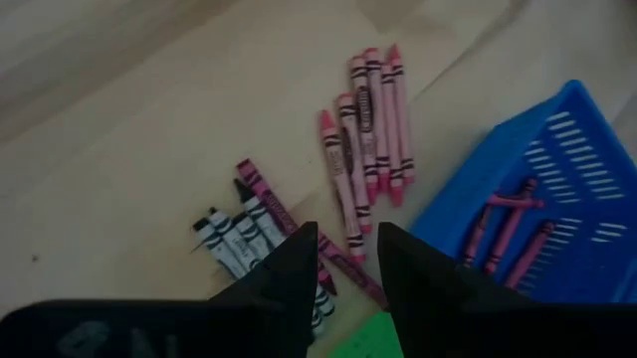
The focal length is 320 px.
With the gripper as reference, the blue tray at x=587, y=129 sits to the right.
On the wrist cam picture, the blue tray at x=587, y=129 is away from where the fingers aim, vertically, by 1.9 centimeters up.
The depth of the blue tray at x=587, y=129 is 19.7 centimeters.
